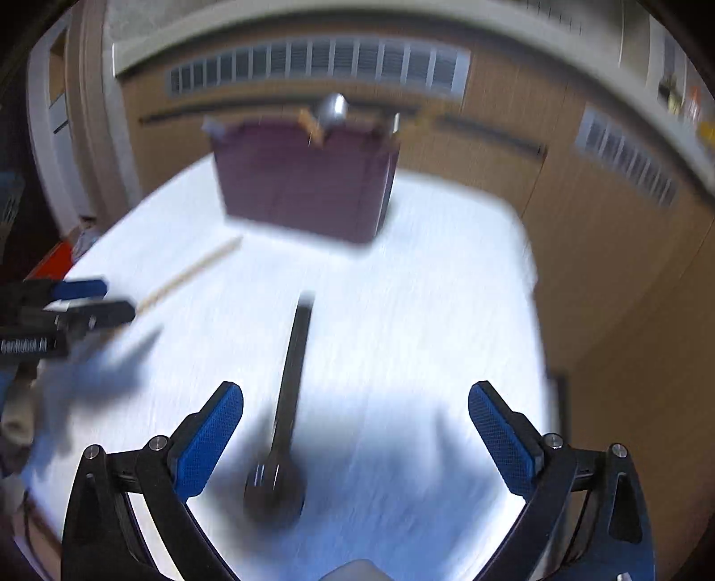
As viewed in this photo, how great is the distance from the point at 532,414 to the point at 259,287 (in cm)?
23.9

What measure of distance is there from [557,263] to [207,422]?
0.566 m

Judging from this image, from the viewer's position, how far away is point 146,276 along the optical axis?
0.219m

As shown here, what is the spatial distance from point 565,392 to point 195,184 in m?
1.055

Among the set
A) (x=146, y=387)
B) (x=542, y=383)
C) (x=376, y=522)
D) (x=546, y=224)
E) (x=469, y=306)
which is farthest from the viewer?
(x=546, y=224)

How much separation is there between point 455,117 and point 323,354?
374mm

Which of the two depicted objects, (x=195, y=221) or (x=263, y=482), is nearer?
(x=263, y=482)

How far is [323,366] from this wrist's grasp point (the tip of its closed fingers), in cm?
5.6

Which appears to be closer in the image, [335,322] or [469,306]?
[335,322]

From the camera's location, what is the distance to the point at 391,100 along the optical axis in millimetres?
326

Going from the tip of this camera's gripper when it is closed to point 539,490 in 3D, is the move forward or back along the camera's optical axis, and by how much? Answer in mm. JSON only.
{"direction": "back", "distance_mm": 85}

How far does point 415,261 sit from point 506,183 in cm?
25.6

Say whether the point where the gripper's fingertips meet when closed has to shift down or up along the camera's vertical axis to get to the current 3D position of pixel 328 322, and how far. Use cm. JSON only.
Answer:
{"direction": "up", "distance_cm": 2.2}

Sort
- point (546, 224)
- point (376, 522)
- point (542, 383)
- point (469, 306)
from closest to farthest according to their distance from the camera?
1. point (376, 522)
2. point (542, 383)
3. point (469, 306)
4. point (546, 224)

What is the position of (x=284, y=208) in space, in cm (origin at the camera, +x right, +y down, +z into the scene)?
(-6.7, -9.0, 24.2)

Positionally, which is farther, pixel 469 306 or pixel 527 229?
pixel 527 229

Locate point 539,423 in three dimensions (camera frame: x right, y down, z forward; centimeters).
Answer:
(13.5, 8.9, 15.6)

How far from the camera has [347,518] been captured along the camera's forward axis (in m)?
0.116

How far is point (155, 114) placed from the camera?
0.396 meters

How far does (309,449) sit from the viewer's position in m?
0.142

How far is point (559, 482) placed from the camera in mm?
44

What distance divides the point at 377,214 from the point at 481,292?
0.119m

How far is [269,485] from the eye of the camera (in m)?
0.119

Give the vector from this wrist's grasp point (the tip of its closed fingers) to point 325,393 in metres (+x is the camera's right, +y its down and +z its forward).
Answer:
(-0.020, 0.020, 0.038)

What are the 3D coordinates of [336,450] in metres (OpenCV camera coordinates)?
(-0.011, 0.085, 0.143)

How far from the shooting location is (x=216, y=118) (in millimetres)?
399

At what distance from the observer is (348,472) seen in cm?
13.5
